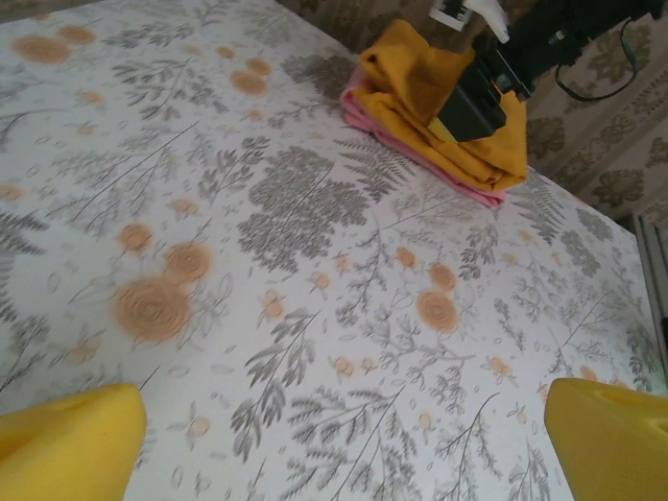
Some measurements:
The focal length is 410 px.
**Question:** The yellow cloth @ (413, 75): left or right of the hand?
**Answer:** right

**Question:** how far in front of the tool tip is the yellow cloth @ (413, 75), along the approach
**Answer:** 42.0 centimetres

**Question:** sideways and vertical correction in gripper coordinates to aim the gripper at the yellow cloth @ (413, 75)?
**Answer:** right: 8.1 centimetres and up: 5.1 centimetres

